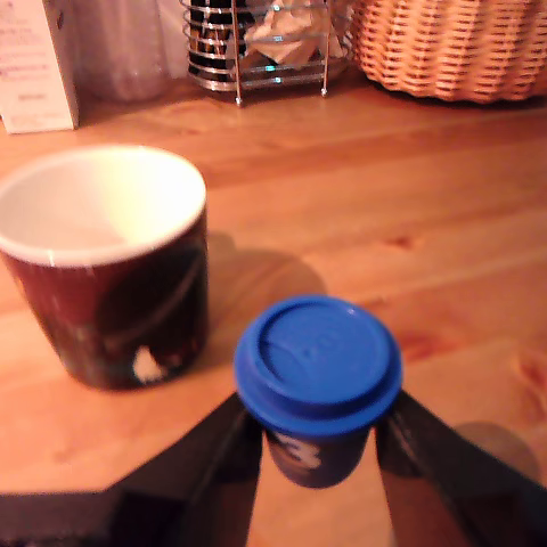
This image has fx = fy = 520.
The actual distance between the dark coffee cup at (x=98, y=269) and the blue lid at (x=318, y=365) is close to 10.3 cm.
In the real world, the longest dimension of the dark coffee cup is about 10.7 cm.
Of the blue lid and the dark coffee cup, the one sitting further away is the dark coffee cup.
